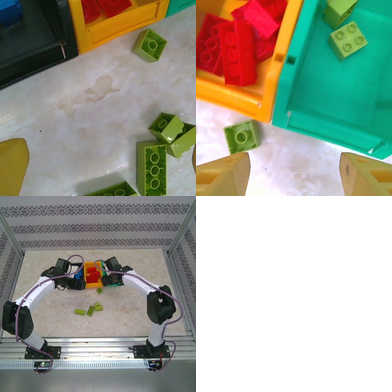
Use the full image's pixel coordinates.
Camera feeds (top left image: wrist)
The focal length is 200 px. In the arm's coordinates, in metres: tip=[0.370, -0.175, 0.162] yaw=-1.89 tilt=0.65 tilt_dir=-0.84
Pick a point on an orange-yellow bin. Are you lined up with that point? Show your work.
Orange-yellow bin: at (117, 19)
Where the gripper would land, going straight down: (66, 118)
Gap right in the image ≈ 0.046 m
Gap up in the image ≈ 0.109 m
Image right, in the arm's axes = (cos(yaw), sin(yaw)) = (cos(-1.89), sin(-1.89)) = (-0.314, -0.949)
Image up, in the arm's axes = (-sin(yaw), cos(yaw)) = (0.949, -0.314)
Move = gap right · image right + gap up · image up = 0.046 · (-0.314, -0.949) + 0.109 · (0.949, -0.314) = (0.089, -0.078) m
Goal = tip + move = (0.370, -0.175) + (0.089, -0.078) = (0.459, -0.253) m
Distance to move = √(0.089² + (-0.078)²) = 0.118 m
Lined up (within 0.02 m)? 0.118 ≥ 0.02, so no
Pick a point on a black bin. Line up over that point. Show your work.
Black bin: at (18, 57)
Where the gripper would land, going straight down: (66, 118)
Gap right in the image ≈ -0.051 m
Gap up in the image ≈ 0.061 m
Image right, in the arm's axes = (cos(yaw), sin(yaw)) = (cos(-1.89), sin(-1.89)) = (-0.314, -0.949)
Image up, in the arm's axes = (-sin(yaw), cos(yaw)) = (0.949, -0.314)
Move = gap right · image right + gap up · image up = -0.051 · (-0.314, -0.949) + 0.061 · (0.949, -0.314) = (0.074, 0.029) m
Goal = tip + move = (0.370, -0.175) + (0.074, 0.029) = (0.444, -0.146) m
Distance to move = √(0.074² + 0.029²) = 0.079 m
Lined up to begin with (within 0.02 m)? 0.079 ≥ 0.02, so no
